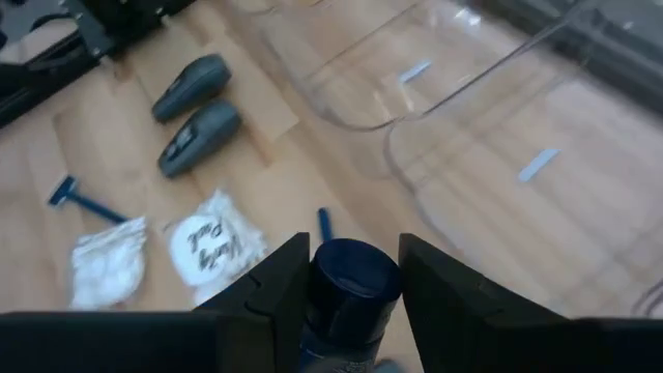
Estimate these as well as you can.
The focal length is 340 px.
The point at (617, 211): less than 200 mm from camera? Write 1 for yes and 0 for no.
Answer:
0
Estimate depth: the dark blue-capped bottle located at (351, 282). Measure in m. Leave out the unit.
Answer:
0.095
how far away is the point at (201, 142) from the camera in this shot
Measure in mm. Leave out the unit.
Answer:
357
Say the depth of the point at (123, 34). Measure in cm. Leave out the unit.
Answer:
48.5
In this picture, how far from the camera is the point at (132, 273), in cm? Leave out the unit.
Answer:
32.9
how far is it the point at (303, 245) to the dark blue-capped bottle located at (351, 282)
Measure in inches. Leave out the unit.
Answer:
0.7
